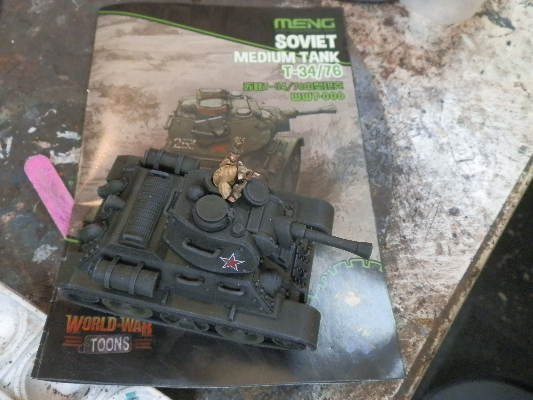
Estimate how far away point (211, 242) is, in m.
0.134
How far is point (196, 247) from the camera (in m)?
0.134
